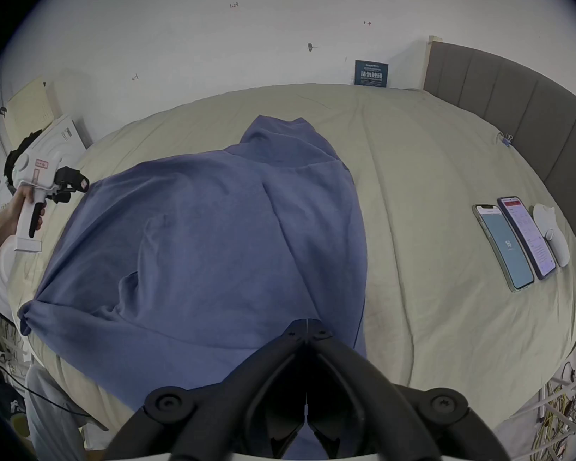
The spot at (399, 72) is farther from the camera than the spot at (323, 275) by 21.3 inches.
Measured point to point, the spot at (323, 275) and the spot at (464, 270) are 6.5 inches apart.
From the lens, the spot at (270, 102) is about 20.8 inches away.
Compared with the spot at (291, 201), the spot at (367, 166) is farther from the lens by 1.9 inches.
distance from the spot at (385, 271) to the spot at (270, 102) is roughly 22.6 inches
The distance between the camera and the spot at (464, 270) comes out to 6.4 inches.
The straight-line distance between the spot at (291, 201) and the spot at (399, 72) is 42.6 inches.
